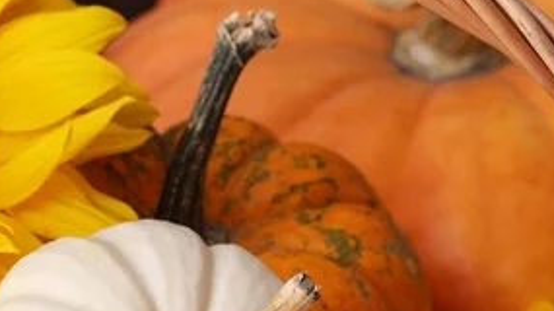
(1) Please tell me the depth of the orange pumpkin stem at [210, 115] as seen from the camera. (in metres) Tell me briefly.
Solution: Approximately 0.588 m.
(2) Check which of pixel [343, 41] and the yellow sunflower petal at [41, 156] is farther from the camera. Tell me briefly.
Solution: I think pixel [343, 41].
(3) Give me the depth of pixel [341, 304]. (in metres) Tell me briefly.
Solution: It's 0.584 m away.
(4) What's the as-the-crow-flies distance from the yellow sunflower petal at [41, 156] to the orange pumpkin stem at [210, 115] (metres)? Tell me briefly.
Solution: ~0.046 m
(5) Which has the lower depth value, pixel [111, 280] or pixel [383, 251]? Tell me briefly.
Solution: Pixel [111, 280], it seems.
